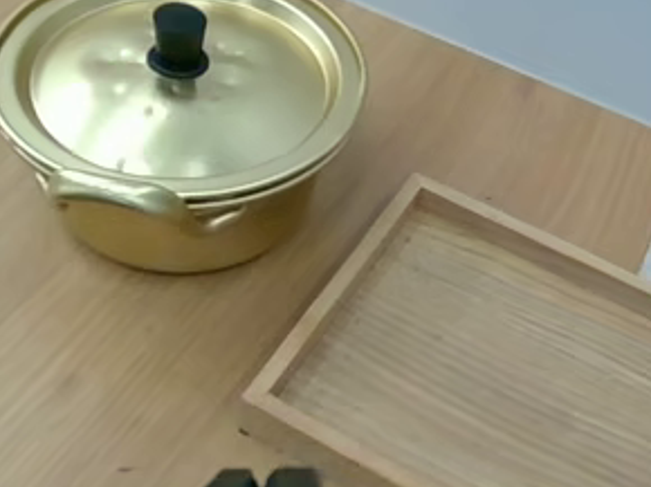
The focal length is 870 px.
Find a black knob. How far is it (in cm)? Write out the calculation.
Pixel: (176, 54)
Edges: (178, 3), (178, 77)
Span in pixels = 77 - 3 = 74 px
True span ≈ 3.2 cm
Distance = focal length · true span / span in pixels = 870 · 3.2 / 74 = 37.6 cm
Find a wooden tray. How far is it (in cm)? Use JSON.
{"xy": [486, 380], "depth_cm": 38.7}
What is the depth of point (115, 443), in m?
0.354
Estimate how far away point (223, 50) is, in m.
0.405
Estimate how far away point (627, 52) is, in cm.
50.9
